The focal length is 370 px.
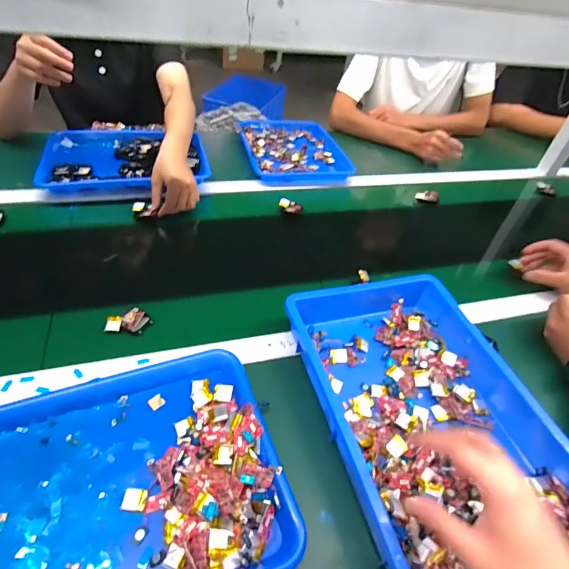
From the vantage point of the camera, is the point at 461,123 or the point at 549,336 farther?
the point at 461,123

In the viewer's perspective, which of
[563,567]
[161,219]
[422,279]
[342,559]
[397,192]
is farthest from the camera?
[397,192]

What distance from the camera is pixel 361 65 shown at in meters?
1.052

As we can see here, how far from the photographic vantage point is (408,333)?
0.546 m

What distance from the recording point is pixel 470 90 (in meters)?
1.120

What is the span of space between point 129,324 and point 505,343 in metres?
0.577

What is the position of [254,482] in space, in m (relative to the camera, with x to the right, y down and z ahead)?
(-0.030, 0.201, 0.380)

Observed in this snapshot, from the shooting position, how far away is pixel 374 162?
1.011 meters

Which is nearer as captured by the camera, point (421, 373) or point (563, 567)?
point (563, 567)

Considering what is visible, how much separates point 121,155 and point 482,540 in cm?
87.1

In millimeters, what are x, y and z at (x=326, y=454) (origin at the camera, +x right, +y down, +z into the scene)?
(49, 200, 442)

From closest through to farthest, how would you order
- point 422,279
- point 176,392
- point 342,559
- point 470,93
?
point 342,559 → point 176,392 → point 422,279 → point 470,93

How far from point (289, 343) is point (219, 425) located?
0.156 metres

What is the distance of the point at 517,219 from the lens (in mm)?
1118

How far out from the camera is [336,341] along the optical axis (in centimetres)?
52.7

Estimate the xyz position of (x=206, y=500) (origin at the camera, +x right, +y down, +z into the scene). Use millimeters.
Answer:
(-75, 209, 363)

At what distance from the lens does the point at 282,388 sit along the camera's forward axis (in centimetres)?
49.8

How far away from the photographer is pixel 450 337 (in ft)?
1.801

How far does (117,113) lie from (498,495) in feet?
3.515

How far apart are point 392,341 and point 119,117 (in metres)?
0.877

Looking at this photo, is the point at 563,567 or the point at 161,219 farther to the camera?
the point at 161,219

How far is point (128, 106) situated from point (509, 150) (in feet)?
3.833

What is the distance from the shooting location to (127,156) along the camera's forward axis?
81.4 cm
